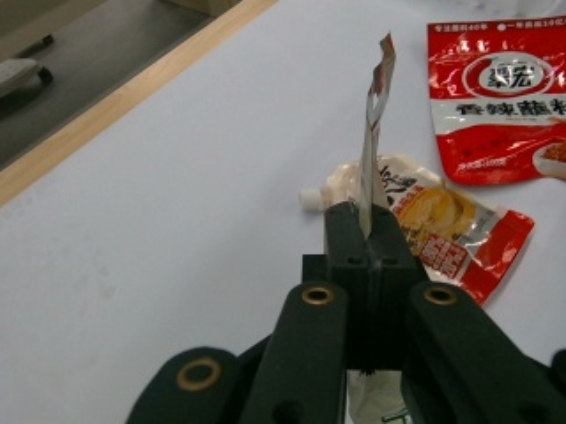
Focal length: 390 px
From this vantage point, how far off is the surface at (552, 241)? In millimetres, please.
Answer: approx. 271mm
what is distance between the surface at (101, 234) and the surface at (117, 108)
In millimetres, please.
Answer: approx. 210mm
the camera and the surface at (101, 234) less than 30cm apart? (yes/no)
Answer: no
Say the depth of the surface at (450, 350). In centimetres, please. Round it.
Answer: approx. 6cm
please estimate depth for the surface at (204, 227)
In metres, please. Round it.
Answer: approx. 0.35m
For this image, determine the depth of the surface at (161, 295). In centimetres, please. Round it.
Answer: approx. 32cm
